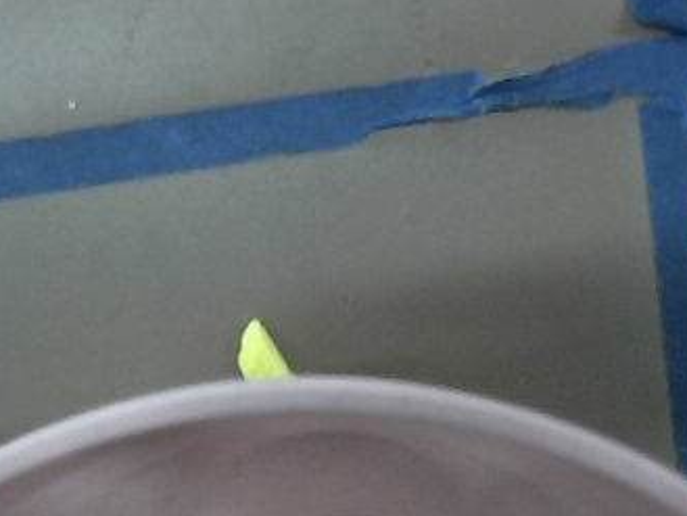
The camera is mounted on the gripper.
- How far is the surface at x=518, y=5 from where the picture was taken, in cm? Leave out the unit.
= 16.6
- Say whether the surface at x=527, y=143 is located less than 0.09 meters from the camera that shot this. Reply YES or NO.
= NO
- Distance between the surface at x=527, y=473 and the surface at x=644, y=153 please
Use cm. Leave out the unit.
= 6.1
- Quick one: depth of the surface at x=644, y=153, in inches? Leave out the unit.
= 6.6
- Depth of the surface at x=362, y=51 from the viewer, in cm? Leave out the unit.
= 16.5
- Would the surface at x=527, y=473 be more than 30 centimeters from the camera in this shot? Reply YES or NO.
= NO
